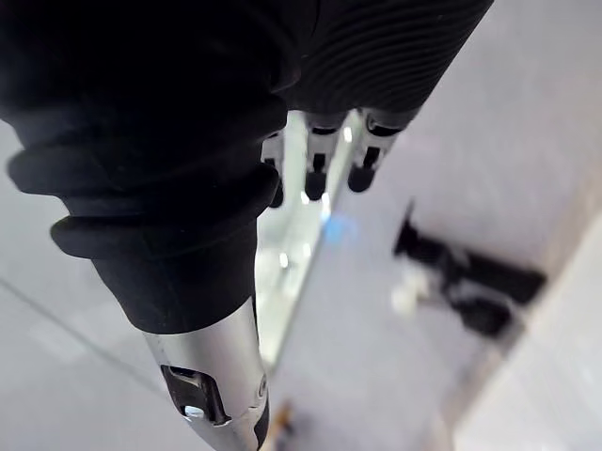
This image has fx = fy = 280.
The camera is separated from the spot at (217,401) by 7.7 cm.
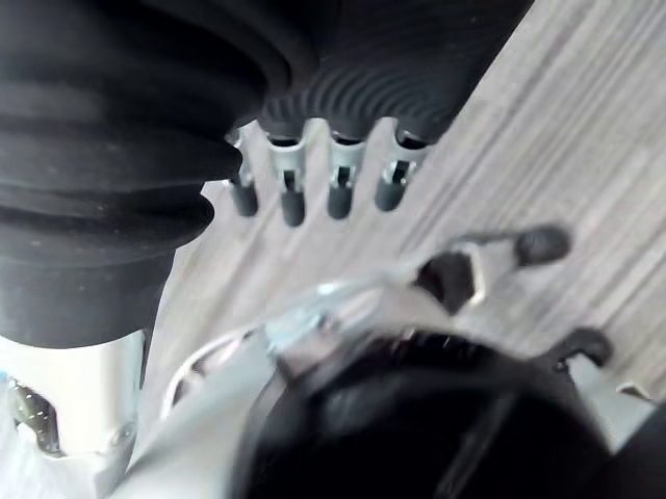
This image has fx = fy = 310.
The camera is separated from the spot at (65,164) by 4.4 cm.
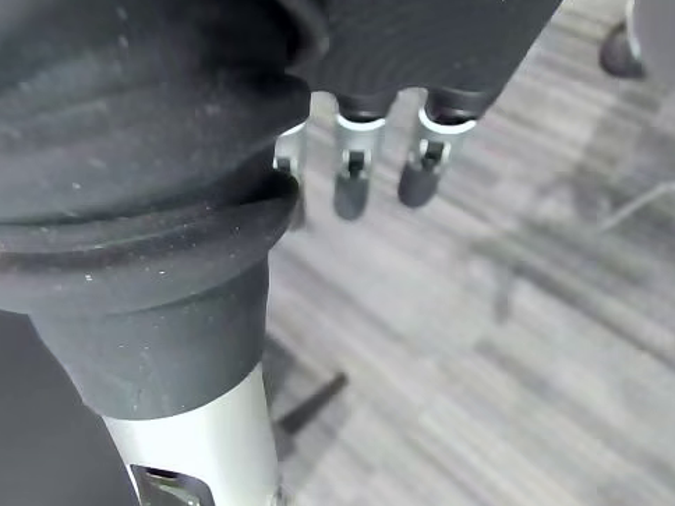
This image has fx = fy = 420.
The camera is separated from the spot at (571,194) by 55.5 cm.
